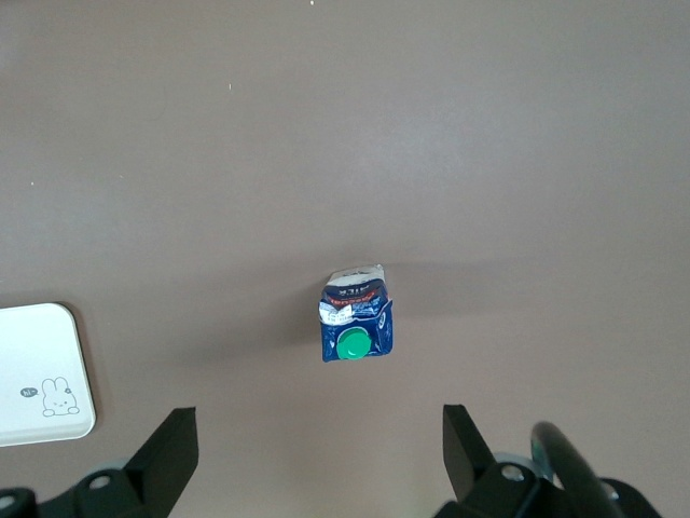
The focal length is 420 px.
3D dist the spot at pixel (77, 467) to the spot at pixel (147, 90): 0.606 m
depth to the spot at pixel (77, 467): 0.674 m
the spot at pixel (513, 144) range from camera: 0.569 m
